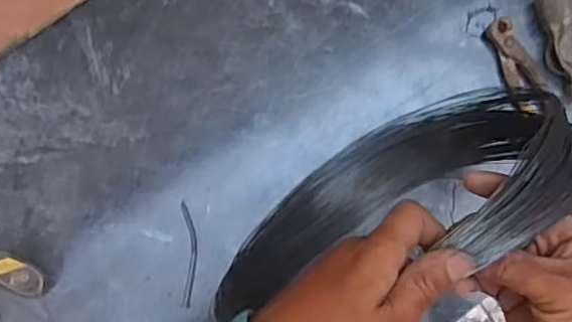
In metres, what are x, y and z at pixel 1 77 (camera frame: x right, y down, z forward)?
(-0.252, -0.075, 0.634)

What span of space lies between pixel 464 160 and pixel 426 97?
7.9cm

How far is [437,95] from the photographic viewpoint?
0.622 m

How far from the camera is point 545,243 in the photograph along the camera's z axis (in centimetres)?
36.9

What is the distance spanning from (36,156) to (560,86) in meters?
0.509

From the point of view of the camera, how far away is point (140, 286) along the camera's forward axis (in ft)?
2.003

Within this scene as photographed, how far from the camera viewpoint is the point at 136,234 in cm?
61.8

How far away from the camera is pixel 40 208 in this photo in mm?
621

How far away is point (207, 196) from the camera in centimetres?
62.2

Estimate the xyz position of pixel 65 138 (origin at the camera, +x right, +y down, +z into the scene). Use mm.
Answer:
(-196, -20, 630)

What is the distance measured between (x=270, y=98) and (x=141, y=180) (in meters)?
0.143

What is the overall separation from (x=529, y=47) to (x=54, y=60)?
45.9cm

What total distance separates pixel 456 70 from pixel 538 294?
1.098 ft

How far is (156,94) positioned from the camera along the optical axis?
630 millimetres

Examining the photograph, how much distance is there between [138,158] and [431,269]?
374 millimetres

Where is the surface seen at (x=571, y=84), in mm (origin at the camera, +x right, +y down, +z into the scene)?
(284, -77, 591)

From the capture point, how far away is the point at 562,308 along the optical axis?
13.13 inches

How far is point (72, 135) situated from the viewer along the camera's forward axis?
0.630 metres
